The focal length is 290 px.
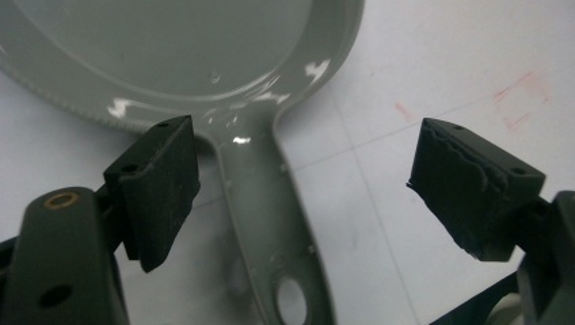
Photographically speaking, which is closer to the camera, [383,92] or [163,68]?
[163,68]

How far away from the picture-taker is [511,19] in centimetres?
20.4

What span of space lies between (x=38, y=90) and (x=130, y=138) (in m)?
0.04

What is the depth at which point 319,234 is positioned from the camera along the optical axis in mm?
149

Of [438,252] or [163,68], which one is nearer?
[163,68]

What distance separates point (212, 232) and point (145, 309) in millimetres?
41

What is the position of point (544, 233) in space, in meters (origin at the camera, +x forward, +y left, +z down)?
(0.066, -0.058, 0.016)

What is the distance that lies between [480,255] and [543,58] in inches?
8.22

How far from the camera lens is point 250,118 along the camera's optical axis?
138mm

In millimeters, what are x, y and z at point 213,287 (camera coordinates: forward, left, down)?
(132, 33, 57)

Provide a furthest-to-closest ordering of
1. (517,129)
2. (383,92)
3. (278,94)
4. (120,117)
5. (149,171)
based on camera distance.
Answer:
(517,129), (383,92), (278,94), (120,117), (149,171)

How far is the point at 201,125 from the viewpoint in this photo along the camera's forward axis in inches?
5.19

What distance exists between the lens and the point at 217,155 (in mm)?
126

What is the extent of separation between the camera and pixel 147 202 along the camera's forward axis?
0.07m

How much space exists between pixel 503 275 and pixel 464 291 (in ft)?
0.10

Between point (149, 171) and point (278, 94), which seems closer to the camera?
point (149, 171)

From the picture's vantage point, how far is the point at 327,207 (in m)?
0.15

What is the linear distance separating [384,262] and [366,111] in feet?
0.27

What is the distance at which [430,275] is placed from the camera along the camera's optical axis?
16.4cm

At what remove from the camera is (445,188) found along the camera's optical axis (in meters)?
0.09

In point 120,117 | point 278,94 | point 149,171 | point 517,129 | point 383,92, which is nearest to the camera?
point 149,171

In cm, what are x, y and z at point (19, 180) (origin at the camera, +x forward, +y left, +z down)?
(11.9, 10.9, 0.8)

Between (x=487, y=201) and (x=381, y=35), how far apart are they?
0.438 ft
